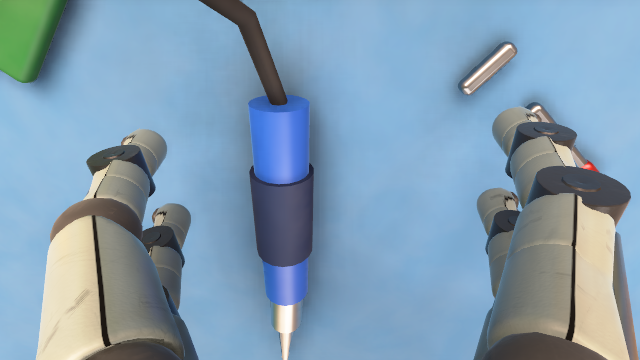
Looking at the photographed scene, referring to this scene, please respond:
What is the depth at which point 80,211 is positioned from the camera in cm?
7.5

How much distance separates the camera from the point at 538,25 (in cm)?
13.9

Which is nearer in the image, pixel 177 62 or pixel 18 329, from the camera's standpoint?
pixel 177 62

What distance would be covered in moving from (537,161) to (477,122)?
8.5cm

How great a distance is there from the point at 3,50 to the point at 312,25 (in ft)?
0.455

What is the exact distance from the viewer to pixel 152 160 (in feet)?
0.375

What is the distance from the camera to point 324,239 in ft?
0.671

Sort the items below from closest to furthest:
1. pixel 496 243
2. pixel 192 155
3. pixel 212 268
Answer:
pixel 496 243
pixel 192 155
pixel 212 268

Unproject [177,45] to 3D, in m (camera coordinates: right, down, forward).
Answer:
(-0.067, -0.063, 0.146)

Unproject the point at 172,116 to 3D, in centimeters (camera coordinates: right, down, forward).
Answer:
(-7.8, -3.3, 16.4)

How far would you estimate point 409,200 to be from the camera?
0.616 ft

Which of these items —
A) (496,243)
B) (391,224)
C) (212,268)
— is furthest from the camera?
(212,268)

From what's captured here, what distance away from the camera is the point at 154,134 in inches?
4.89

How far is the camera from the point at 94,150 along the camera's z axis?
0.175 metres

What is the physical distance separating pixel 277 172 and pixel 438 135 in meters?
0.088

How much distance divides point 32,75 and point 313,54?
134 mm

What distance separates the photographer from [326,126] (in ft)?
0.541

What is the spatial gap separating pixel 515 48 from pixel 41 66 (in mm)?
220

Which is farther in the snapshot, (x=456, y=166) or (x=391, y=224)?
(x=391, y=224)

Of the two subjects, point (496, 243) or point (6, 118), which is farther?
point (6, 118)

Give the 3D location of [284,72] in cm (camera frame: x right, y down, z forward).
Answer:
(-1.7, -5.2, 15.1)

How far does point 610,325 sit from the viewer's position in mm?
45

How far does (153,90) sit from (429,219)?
0.172 m
